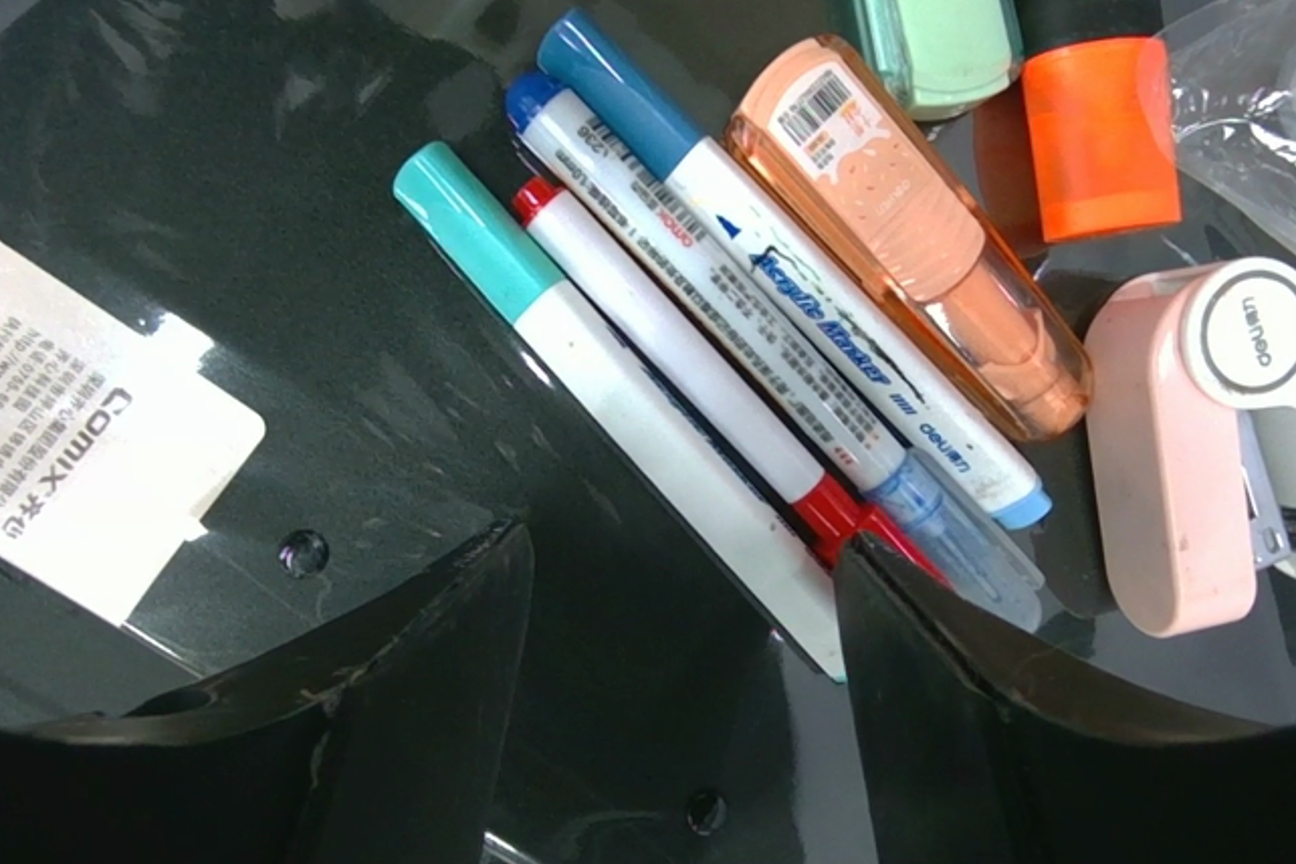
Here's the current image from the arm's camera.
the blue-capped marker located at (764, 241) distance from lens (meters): 0.152
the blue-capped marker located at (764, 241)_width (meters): 0.013
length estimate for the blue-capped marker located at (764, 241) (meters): 0.122
